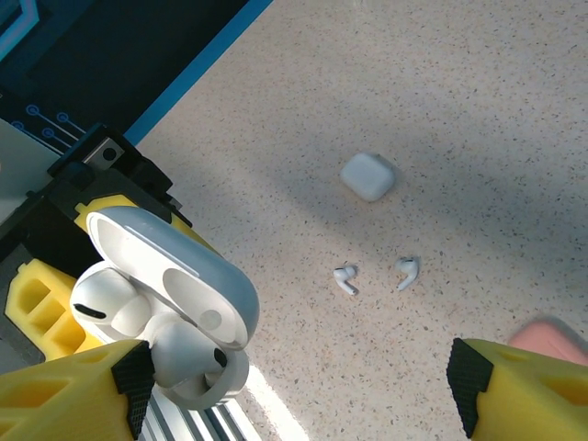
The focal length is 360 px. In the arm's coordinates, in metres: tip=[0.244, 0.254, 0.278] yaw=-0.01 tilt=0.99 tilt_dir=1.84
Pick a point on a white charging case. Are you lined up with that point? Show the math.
White charging case: pixel (188, 280)
Going straight down, the gripper lands at: (418, 393)
Offset right in the picture ≈ -0.022 m
Offset up in the picture ≈ 0.018 m
Picture right, in the arm's axes = (cos(yaw), sin(yaw)) = (cos(-0.01), sin(-0.01)) = (1.000, -0.010)
Picture up, in the arm's axes = (-sin(yaw), cos(yaw)) = (0.010, 1.000)
Move = offset right * picture right + offset up * picture up = -0.022 * (1.000, -0.010) + 0.018 * (0.010, 1.000) = (-0.022, 0.018) m
Target = tip + move = (0.244, 0.254) + (-0.022, 0.018) = (0.222, 0.272) m
Distance to move = sqrt((-0.022)^2 + 0.018^2) = 0.028 m
Lined up (within 0.02 m)? 0.028 >= 0.02, so no
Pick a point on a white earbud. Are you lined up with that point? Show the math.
White earbud: pixel (345, 273)
Going straight down, the gripper lands at: (418, 393)
Offset right in the picture ≈ -0.054 m
Offset up in the picture ≈ 0.115 m
Picture right, in the arm's axes = (cos(yaw), sin(yaw)) = (cos(-0.01), sin(-0.01)) = (1.000, -0.010)
Picture up, in the arm's axes = (-sin(yaw), cos(yaw)) = (0.010, 1.000)
Move = offset right * picture right + offset up * picture up = -0.054 * (1.000, -0.010) + 0.115 * (0.010, 1.000) = (-0.053, 0.116) m
Target = tip + move = (0.244, 0.254) + (-0.053, 0.116) = (0.191, 0.370) m
Distance to move = sqrt((-0.053)^2 + 0.116^2) = 0.128 m
Lined up (within 0.02 m)? 0.128 >= 0.02, so no
